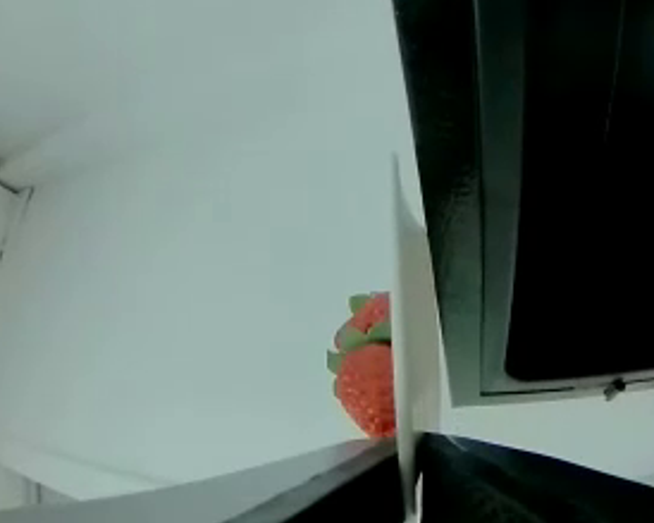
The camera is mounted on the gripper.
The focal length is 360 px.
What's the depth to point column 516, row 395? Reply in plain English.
Along the camera's viewing axis, point column 516, row 395 is 196 mm out.
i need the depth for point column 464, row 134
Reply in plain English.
Point column 464, row 134 sits 100 mm from the camera.
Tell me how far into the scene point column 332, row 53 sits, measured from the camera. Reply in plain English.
Point column 332, row 53 has a depth from the camera of 778 mm.
